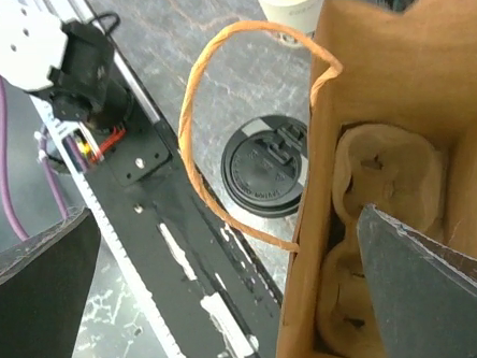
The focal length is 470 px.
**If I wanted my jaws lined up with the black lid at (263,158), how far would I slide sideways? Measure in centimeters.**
Right 2.8 cm

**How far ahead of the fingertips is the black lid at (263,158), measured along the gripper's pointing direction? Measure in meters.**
0.172 m

